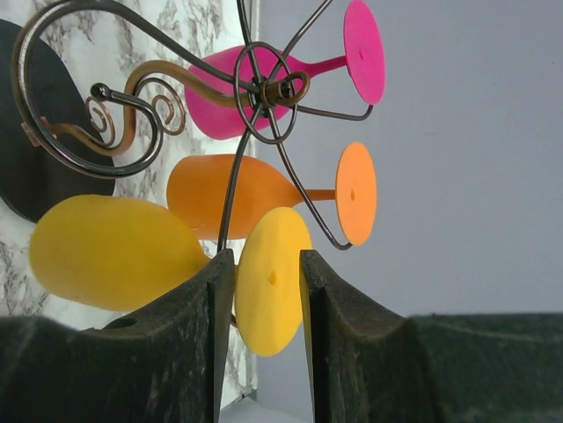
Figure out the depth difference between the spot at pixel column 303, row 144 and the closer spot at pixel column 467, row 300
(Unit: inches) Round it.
6
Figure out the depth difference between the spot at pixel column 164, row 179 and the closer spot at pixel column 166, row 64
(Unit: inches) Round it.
12
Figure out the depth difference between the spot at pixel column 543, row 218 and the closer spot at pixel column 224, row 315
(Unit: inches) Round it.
13
